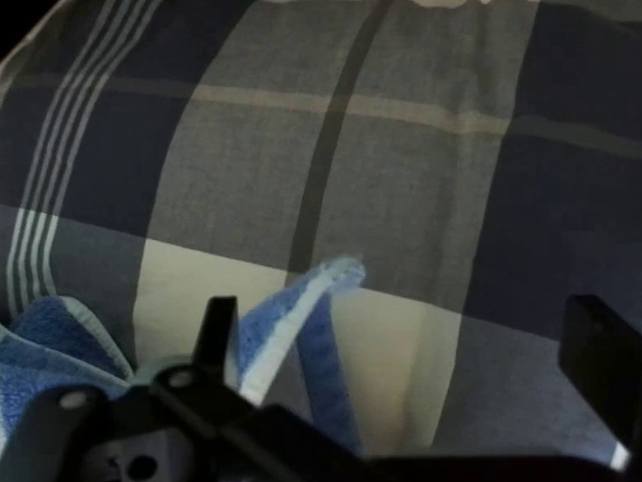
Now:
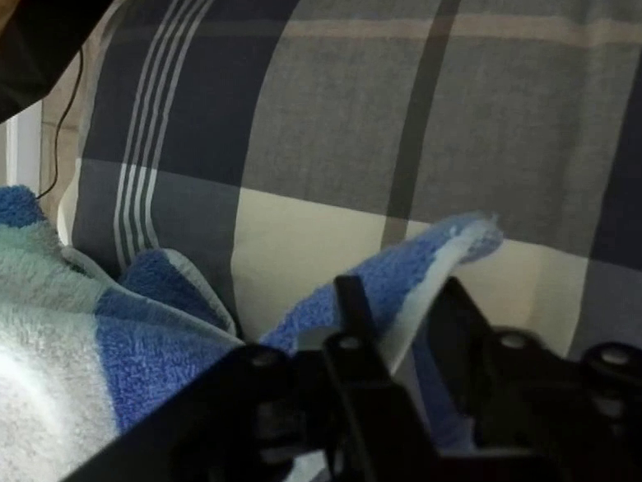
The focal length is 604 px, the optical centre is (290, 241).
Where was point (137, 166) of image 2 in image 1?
[37, 212]
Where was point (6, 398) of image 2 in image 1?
out of view
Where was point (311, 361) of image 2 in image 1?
on the gripper
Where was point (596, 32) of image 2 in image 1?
[466, 122]
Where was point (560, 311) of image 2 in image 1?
[438, 361]
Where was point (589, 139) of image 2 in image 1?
[461, 211]
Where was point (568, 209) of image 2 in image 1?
[444, 270]
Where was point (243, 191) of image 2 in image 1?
[148, 242]
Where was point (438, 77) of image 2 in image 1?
[335, 148]
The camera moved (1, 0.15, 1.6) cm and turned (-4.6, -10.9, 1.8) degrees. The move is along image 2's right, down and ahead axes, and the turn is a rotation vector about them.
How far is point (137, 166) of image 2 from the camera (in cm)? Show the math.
Same point in image 1: (37, 212)
Lens distortion: small
Without the rotation = (37, 212) rotated by (4.6, 10.9, -1.8) degrees = (161, 172)
Parallax in x = 161 − 137 = 24 px
Pixels from centre = 161 − 290 = -129 px
Depth = (focal length × move right − pixels from centre × move ahead) ÷ parallax = (604 × 1 − (-129) × 1.6) ÷ 24 = (604 − (-206.4)) ÷ 24 = 810.4 ÷ 24 = 33.8 cm
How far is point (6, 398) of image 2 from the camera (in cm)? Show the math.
Same point in image 1: out of view, so can't triangulate
Depth by eye ≈ 23.9 cm
